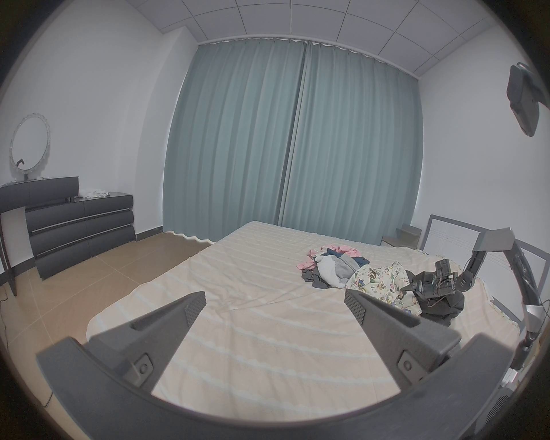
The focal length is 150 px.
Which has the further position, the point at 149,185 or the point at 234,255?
the point at 149,185

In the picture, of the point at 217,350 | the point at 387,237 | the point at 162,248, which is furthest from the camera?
the point at 387,237

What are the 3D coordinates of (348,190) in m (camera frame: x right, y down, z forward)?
(0.821, -0.326, 1.528)

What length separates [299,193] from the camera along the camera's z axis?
1.584 meters

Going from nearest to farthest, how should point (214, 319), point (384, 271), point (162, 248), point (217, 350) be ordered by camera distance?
point (217, 350) → point (214, 319) → point (384, 271) → point (162, 248)

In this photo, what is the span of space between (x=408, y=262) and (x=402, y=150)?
4.494ft

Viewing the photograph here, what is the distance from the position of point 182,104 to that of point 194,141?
0.609 m

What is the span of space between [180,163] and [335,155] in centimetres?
184.7

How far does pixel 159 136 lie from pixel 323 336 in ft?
7.616

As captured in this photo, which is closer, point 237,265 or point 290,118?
point 237,265

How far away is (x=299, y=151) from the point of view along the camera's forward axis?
1489 mm

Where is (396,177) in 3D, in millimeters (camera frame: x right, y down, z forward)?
(1462, -508, 1438)

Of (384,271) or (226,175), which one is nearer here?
(384,271)

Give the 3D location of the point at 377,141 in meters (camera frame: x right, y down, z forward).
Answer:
(1.189, -0.901, 1.378)

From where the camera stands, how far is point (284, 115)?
1.422m

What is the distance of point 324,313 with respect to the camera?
1.412ft

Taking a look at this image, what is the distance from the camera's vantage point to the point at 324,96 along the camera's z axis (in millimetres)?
1334

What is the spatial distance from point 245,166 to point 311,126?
0.851 metres

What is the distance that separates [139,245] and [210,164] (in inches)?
50.35

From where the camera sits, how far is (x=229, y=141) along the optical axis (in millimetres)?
1544

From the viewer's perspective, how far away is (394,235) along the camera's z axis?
1601mm

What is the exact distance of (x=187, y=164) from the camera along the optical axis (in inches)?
63.86

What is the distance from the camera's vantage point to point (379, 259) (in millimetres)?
950
